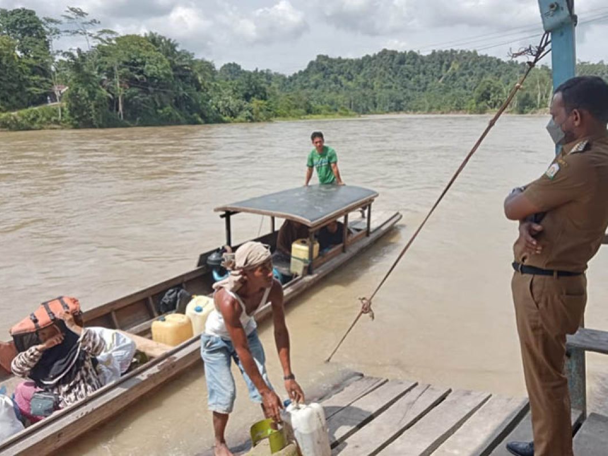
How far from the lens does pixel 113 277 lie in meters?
8.63

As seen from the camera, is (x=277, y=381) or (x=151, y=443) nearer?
(x=151, y=443)

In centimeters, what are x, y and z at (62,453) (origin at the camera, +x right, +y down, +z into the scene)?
(-187, 175, 387)

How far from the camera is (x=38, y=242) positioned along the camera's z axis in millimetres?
10587

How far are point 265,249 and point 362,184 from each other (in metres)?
14.9

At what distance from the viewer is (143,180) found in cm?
1776

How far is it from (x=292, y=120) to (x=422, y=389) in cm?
6530

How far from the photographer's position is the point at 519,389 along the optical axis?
5.18 m

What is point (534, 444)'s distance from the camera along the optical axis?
2.39 m

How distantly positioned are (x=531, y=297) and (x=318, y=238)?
585cm

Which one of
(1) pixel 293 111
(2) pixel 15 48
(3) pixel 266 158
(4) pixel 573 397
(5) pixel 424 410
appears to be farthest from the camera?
(1) pixel 293 111

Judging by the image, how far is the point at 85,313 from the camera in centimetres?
494

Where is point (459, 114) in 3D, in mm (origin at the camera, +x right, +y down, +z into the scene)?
(24586, -17895, 80286)

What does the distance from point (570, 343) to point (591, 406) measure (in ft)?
8.80

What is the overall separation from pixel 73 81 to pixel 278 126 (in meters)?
19.2

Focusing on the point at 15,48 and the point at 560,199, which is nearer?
the point at 560,199

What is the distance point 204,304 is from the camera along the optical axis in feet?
16.8

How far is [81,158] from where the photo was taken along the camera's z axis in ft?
77.0

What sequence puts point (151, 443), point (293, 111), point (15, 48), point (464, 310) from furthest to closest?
point (293, 111)
point (15, 48)
point (464, 310)
point (151, 443)

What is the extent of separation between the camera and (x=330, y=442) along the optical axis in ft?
9.80

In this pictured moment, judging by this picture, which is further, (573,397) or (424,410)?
(424,410)

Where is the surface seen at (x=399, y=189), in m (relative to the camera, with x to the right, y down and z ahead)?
(3.11, -1.25, 16.44)

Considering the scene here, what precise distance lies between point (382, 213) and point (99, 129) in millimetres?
37708
